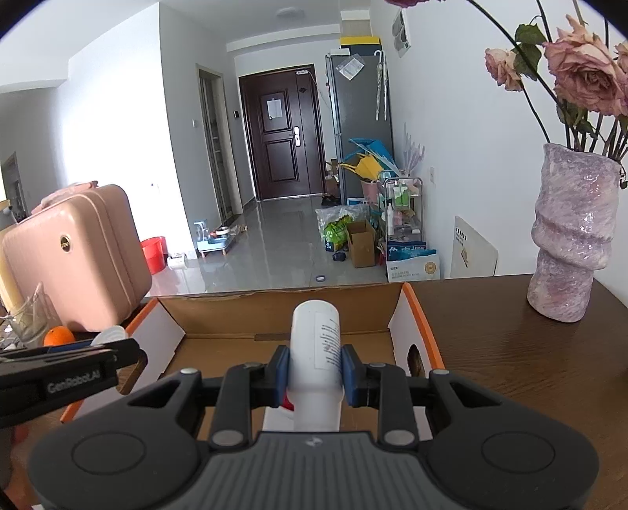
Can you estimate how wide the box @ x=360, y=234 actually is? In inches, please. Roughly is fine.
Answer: 8
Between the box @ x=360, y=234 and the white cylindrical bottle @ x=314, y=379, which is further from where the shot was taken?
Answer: box
